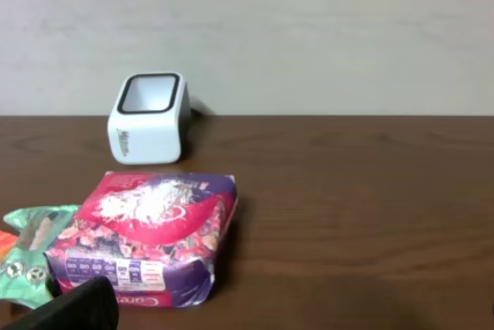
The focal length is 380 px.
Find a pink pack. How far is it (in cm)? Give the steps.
Location: (139, 237)
Endpoints: (60, 233), (218, 242)
Apparent span = sqrt((218 - 60)^2 + (242 - 233)^2) = 158 px
Physical span: about 12.0 cm
Distance = focal length * physical span / apparent span = 380 * 12.0 / 158 = 28.9 cm
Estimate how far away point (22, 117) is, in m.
0.631
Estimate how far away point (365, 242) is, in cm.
34.8
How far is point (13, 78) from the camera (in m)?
0.600
